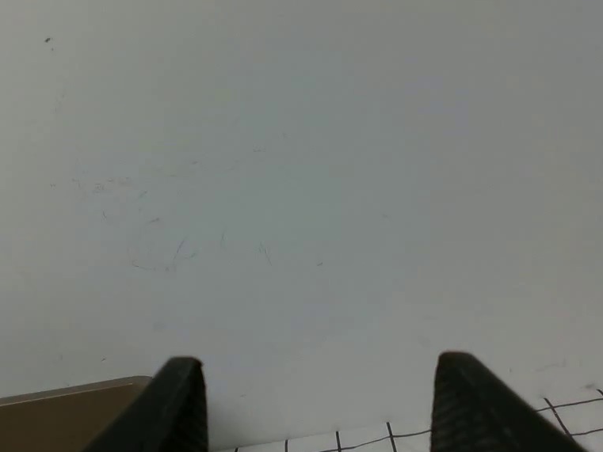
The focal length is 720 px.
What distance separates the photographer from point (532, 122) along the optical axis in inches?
23.33

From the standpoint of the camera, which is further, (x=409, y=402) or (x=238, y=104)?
(x=409, y=402)

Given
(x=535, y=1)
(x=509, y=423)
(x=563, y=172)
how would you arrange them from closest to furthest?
1. (x=509, y=423)
2. (x=535, y=1)
3. (x=563, y=172)

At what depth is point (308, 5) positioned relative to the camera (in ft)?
1.86

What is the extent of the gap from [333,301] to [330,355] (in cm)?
5.4

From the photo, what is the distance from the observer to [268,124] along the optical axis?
0.59 m

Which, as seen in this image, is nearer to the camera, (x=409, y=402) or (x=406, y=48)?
(x=406, y=48)

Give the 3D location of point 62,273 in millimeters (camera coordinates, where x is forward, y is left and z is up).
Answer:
(638, 212, -42)

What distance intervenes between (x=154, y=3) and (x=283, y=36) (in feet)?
0.34

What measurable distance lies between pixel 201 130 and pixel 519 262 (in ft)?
0.97

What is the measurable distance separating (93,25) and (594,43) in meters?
0.40

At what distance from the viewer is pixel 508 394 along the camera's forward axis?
0.326ft

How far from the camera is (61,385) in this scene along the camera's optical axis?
0.67m

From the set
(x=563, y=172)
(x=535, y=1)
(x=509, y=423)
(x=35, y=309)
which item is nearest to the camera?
(x=509, y=423)

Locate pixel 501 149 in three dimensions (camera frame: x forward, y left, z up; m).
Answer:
(0.599, -0.166, 0.064)

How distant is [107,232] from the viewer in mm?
626

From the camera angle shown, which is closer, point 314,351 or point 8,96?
point 8,96

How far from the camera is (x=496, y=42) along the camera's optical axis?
57.4cm

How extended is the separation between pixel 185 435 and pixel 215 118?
509 mm

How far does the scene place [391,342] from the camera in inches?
25.76

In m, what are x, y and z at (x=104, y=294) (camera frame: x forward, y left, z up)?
(0.643, 0.177, -0.061)

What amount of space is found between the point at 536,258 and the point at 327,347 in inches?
7.91

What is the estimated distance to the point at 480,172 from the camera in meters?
0.61
